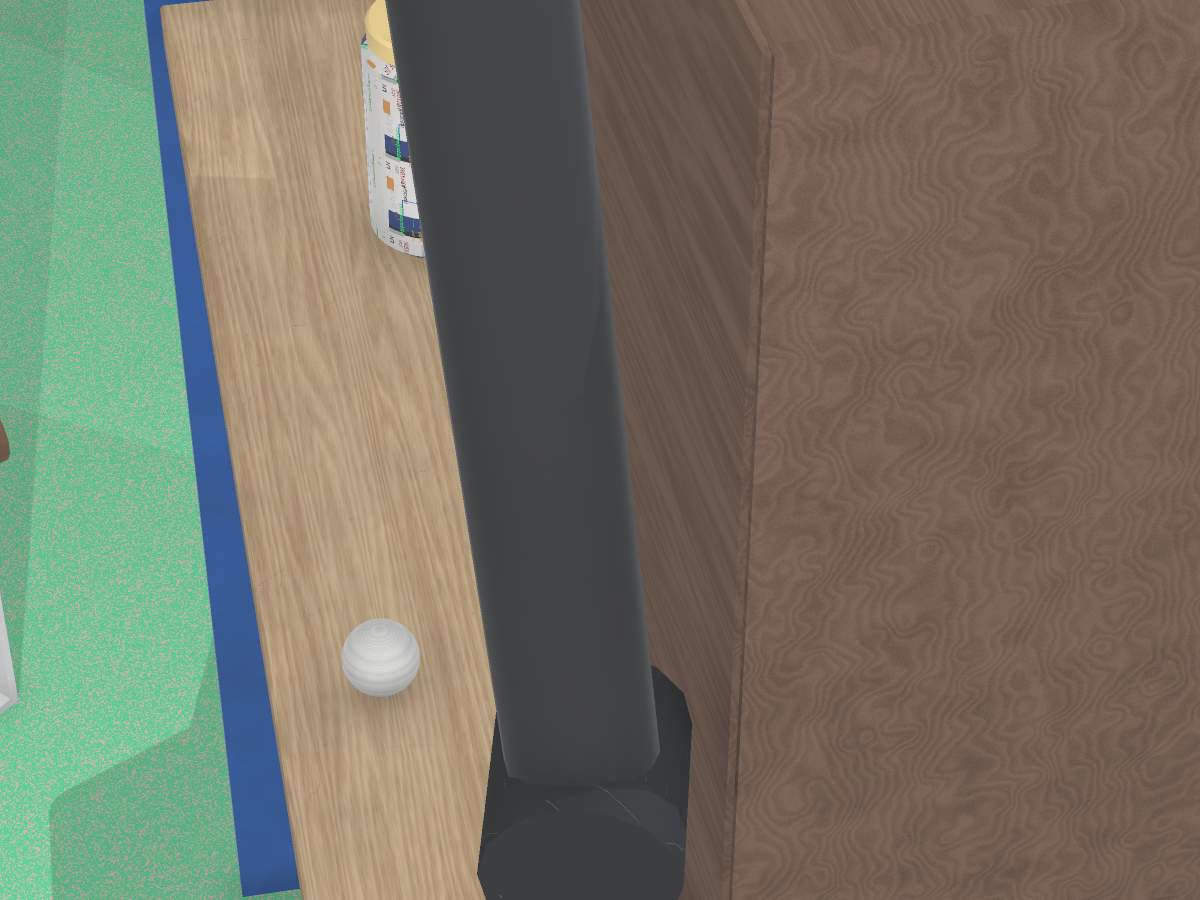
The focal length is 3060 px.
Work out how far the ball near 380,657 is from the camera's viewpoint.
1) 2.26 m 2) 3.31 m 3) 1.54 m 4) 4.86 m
3
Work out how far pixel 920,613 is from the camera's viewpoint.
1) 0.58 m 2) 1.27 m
2
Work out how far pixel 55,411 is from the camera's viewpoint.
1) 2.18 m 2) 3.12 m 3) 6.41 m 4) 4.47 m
2
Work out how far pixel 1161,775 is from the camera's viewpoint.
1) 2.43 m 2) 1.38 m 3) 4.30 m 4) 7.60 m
2
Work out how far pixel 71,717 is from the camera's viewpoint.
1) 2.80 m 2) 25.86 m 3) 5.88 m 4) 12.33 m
1
